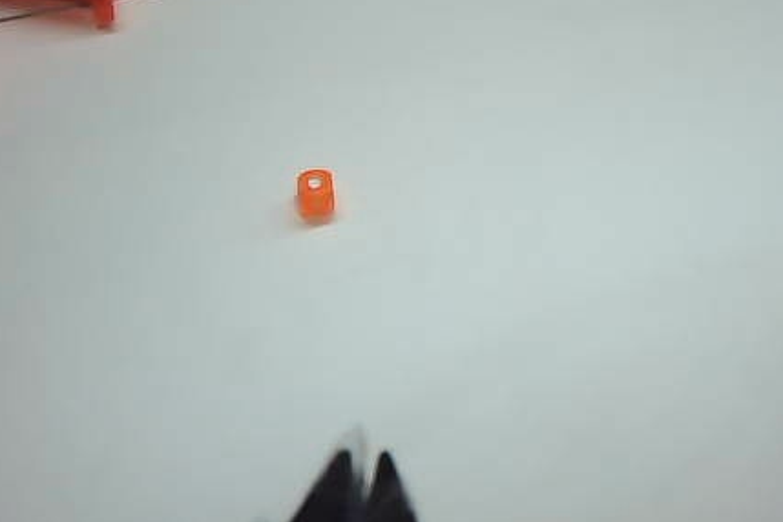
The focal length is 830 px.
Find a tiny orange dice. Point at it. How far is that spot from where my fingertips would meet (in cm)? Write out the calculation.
Where the fingertips would meet: pixel (359, 485), depth ≈ 9.5 cm
Tiny orange dice: pixel (313, 187), depth ≈ 27.1 cm
Ahead = object depth − fingertip depth = 27.1 − 9.5 = 17.6 cm
Right of the fingertips ≈ -3.3 cm
Down from the fingertips ≈ -2.7 cm
Distance = √(ahead² + right² + down²) = √(17.6² + (-3.3)² + (-2.7)²) = 18.1 cm
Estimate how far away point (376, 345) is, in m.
0.25
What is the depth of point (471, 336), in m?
0.26
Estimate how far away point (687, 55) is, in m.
0.33
